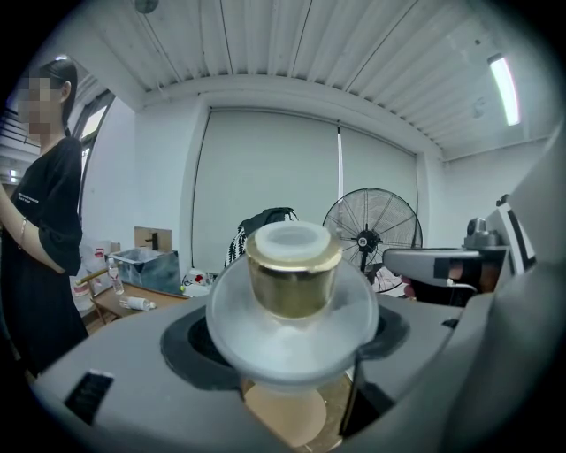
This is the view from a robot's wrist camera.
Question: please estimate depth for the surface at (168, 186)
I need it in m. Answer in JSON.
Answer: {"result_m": 1.08}

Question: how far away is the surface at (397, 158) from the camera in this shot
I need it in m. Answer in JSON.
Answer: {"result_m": 1.68}

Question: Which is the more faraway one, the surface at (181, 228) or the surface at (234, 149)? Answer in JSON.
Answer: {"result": "surface at (234, 149)"}

